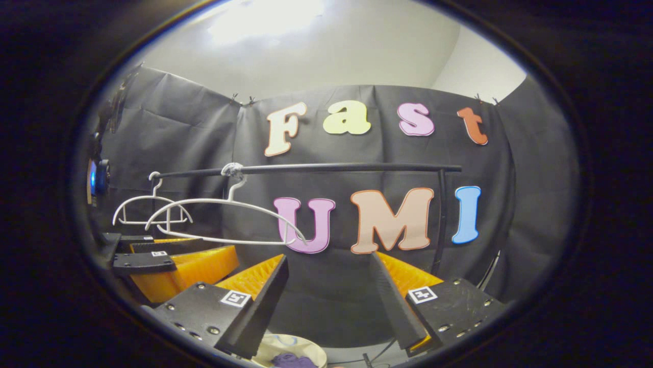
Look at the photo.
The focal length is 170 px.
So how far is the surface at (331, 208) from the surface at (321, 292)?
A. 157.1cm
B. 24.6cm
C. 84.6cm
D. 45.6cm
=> D. 45.6cm
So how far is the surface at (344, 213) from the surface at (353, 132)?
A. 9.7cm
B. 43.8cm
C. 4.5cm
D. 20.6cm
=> B. 43.8cm
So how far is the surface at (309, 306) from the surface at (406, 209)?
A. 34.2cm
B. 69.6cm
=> B. 69.6cm
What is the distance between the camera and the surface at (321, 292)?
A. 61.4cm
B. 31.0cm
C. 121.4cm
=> A. 61.4cm
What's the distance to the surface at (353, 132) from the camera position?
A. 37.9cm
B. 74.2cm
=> B. 74.2cm
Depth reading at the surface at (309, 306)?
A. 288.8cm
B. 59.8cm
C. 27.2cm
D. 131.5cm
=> B. 59.8cm
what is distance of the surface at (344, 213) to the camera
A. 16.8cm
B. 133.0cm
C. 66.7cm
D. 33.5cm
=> C. 66.7cm
